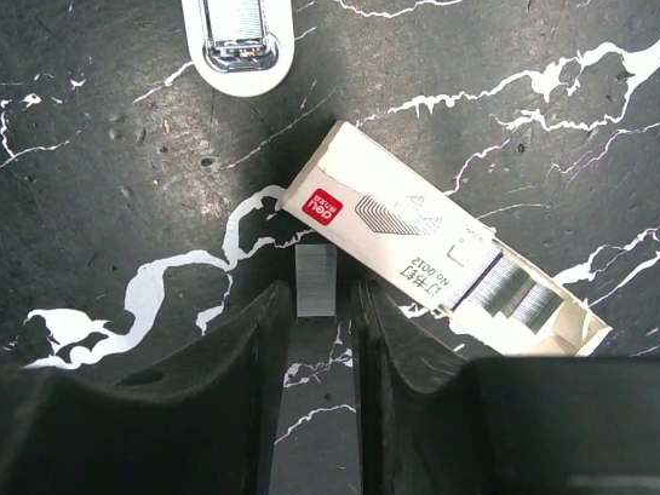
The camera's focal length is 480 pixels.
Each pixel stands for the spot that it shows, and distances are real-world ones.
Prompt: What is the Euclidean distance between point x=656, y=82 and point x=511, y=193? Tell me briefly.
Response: It comes to 2.1 inches.

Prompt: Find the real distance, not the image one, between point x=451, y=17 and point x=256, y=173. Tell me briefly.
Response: Somewhere around 2.8 inches.

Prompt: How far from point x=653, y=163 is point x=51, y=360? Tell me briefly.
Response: They're about 8.0 inches apart.

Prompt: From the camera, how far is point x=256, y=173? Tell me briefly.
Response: Somewhere near 5.6 inches.

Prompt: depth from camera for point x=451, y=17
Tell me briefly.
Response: It's 5.1 inches away.

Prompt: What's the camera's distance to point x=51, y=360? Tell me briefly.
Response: It's 6.2 inches away.

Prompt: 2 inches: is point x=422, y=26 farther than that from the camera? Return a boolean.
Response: true

